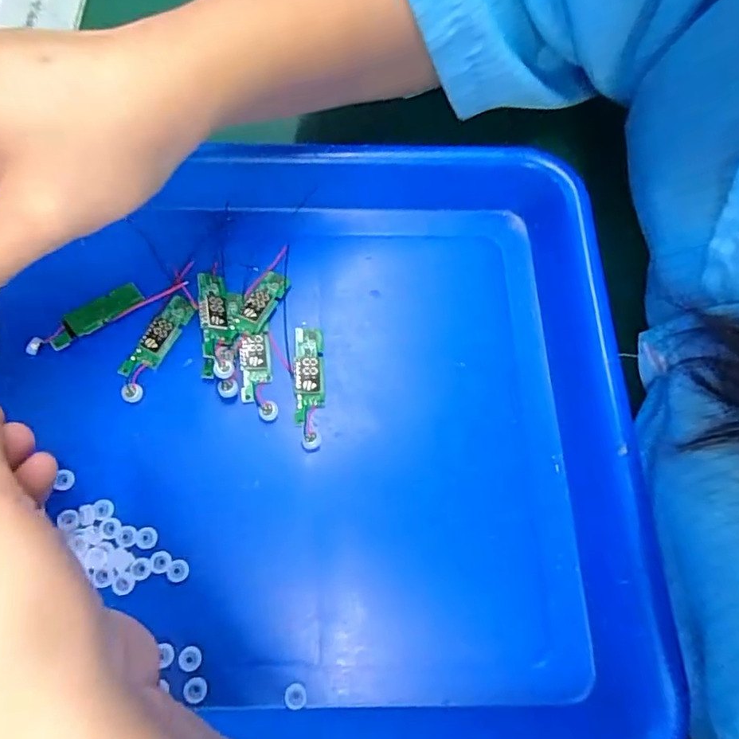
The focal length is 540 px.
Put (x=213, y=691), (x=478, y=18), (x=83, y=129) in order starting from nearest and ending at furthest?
(x=83, y=129)
(x=213, y=691)
(x=478, y=18)

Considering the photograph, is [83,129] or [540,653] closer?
[83,129]

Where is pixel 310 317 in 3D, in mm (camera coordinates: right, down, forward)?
(-27, -24, 244)

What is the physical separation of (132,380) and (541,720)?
19.9 centimetres

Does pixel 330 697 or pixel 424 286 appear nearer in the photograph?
pixel 330 697

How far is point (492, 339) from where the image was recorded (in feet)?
0.855

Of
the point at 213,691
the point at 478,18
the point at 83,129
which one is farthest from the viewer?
the point at 478,18

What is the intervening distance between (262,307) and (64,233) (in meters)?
0.090

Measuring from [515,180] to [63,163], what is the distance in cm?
19.5

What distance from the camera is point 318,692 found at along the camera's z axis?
0.201 metres

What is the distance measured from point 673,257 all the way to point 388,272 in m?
0.115

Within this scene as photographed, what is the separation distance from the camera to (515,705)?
0.655 ft

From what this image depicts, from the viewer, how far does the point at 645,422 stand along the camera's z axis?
0.738ft

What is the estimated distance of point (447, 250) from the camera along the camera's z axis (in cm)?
26.4

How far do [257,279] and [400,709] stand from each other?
0.180 m

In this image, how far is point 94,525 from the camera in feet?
0.672

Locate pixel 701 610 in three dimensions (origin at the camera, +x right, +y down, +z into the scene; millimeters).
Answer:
(96, 70, 168)

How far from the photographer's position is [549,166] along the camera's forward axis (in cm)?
25.1

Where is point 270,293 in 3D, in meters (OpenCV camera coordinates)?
(-0.045, -0.034, 0.240)

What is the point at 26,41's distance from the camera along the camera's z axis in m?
0.141

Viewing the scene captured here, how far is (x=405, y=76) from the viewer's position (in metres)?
0.236

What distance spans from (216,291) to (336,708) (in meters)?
0.169
